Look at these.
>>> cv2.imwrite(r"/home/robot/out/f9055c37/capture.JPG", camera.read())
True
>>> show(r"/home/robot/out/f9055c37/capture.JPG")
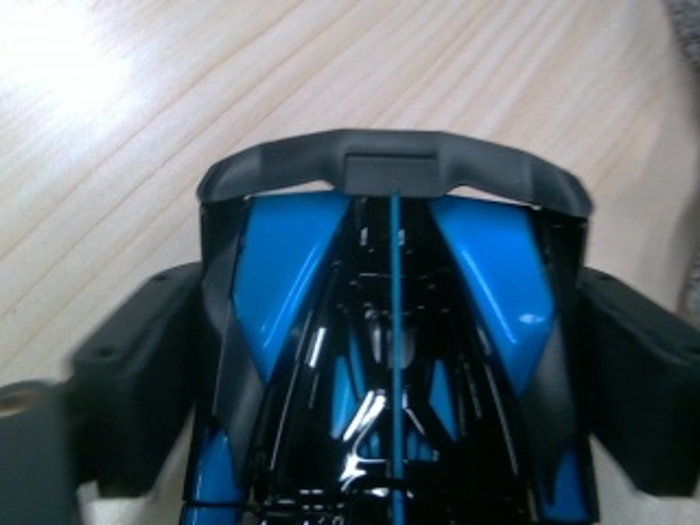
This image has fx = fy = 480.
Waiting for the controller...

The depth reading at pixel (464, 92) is 141 mm.
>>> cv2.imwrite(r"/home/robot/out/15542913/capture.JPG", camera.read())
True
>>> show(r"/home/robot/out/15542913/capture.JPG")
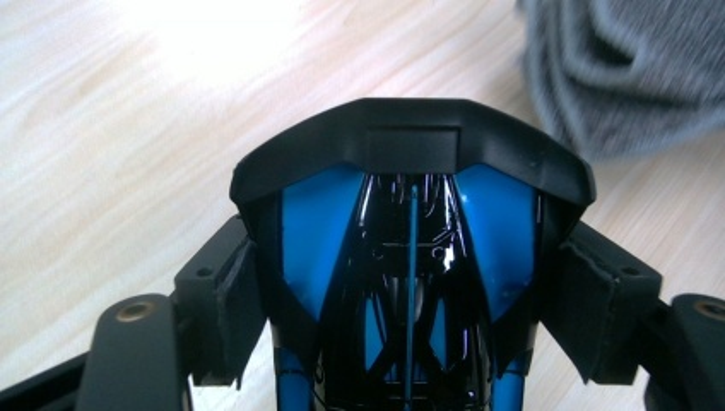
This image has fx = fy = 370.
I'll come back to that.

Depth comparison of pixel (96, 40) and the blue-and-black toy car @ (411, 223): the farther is pixel (96, 40).
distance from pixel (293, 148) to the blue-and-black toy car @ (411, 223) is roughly 26 mm
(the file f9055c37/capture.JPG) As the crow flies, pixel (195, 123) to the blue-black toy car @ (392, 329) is 91 mm.
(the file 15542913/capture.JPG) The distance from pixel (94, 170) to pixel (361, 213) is 197 mm.
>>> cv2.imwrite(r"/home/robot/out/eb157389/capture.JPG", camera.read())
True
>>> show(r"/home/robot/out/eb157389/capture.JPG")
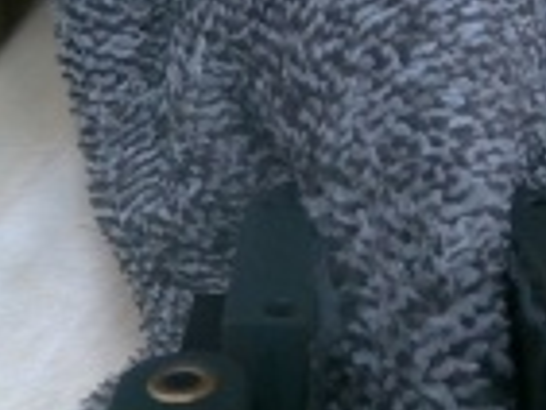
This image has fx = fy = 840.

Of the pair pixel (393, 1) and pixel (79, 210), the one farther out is pixel (79, 210).
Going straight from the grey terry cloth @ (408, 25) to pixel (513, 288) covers 28 mm.
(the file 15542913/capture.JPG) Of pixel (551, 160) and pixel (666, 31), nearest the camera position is pixel (551, 160).
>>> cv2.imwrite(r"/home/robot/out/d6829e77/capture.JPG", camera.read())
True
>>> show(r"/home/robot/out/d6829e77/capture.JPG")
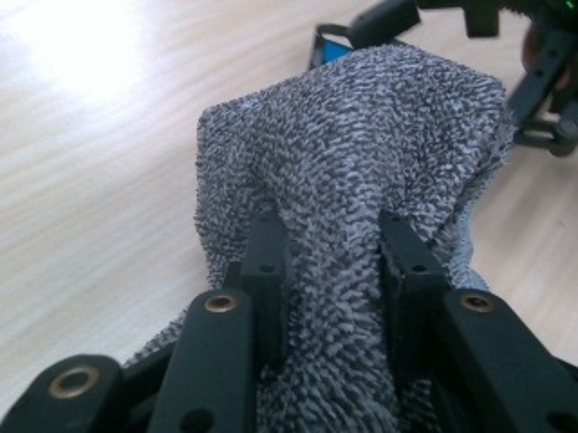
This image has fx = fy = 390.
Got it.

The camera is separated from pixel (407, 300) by 68 mm.
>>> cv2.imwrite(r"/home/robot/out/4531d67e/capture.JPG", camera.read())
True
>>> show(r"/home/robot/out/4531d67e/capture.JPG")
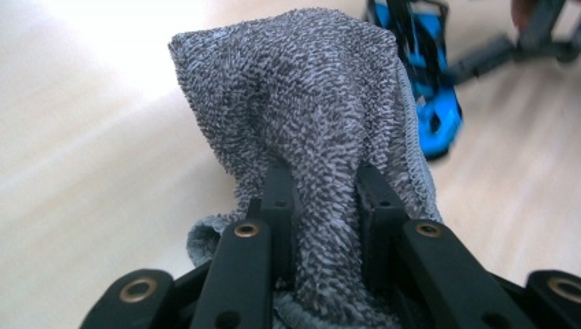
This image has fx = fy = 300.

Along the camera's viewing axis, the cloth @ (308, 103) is 81 mm out.
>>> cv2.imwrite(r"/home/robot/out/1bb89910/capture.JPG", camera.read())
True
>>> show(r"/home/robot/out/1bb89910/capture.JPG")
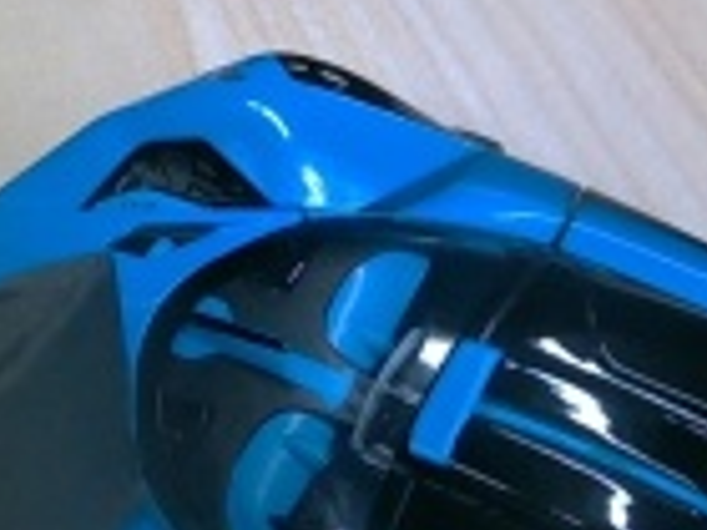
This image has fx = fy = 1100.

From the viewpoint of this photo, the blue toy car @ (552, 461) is 82 mm away.
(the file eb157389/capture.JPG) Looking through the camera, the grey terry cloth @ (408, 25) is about 85 mm away.
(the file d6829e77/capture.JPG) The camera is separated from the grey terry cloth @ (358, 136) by 85 mm.
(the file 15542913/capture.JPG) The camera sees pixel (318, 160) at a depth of 67 mm.
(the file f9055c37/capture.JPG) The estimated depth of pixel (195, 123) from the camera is 132 mm.
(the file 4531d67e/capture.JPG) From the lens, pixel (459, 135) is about 214 mm away.
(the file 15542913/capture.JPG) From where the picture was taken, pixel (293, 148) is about 68 mm away.
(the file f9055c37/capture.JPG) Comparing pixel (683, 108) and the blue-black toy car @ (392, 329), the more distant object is pixel (683, 108).
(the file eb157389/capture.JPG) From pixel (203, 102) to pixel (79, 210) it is 45 mm.
